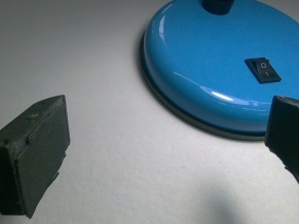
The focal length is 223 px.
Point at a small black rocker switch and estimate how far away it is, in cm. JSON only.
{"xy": [261, 70], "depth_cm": 14.2}
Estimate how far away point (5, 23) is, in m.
0.19
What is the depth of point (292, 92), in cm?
13.7
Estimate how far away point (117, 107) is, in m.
0.15
